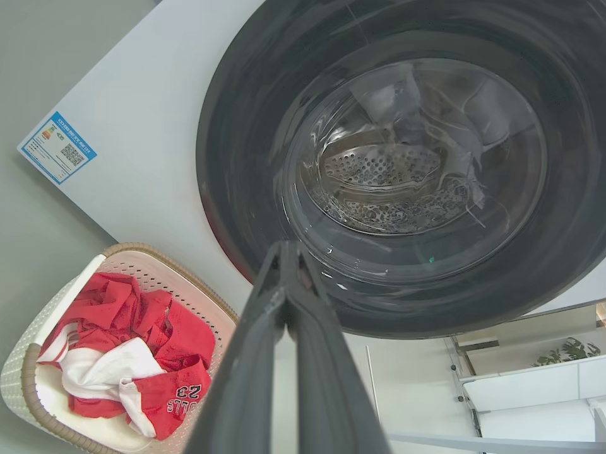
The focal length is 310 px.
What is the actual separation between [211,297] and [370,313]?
247 millimetres

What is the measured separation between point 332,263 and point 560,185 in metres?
0.28

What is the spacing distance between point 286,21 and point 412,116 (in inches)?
6.31

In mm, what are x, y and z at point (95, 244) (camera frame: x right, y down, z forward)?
(-354, 29, 494)

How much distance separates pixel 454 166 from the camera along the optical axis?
37.5 centimetres

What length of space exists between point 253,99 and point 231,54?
0.158 feet

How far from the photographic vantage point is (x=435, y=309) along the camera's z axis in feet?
1.47

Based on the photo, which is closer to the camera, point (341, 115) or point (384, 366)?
point (341, 115)

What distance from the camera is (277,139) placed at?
33.9 centimetres

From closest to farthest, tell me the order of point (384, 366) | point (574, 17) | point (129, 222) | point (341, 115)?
point (574, 17) → point (341, 115) → point (129, 222) → point (384, 366)

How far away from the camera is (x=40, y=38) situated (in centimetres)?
53.4

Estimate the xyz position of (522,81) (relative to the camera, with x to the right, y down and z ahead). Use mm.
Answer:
(192, -127, 275)

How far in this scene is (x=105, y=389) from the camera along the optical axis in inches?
14.19

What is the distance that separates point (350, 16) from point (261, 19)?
82mm

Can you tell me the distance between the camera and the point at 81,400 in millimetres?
352

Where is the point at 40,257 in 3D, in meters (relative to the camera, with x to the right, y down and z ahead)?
(-0.386, 0.044, 0.415)

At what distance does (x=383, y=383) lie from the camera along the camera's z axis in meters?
1.40

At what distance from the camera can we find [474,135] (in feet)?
1.11

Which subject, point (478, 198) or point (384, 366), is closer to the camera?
point (478, 198)

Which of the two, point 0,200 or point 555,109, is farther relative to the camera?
point 0,200

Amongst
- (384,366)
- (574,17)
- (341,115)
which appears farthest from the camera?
(384,366)

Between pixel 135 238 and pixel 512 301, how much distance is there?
552mm

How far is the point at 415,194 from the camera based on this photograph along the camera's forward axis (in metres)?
0.41
